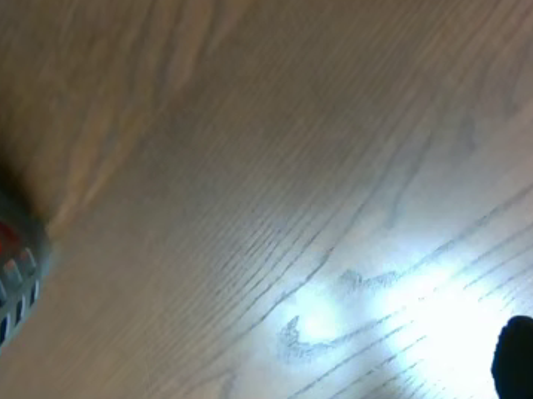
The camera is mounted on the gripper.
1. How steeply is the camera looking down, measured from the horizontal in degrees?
72°
